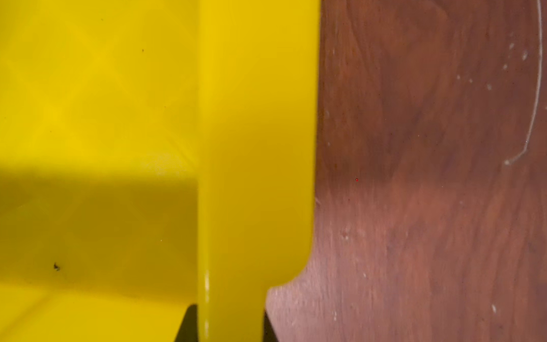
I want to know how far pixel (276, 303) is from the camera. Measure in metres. approx. 0.171 metres
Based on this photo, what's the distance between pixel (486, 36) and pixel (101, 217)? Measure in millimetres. approx. 182 millimetres
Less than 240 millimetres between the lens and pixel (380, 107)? yes
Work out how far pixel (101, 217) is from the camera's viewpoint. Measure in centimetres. approx. 15.7 centimetres
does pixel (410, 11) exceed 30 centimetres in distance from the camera no
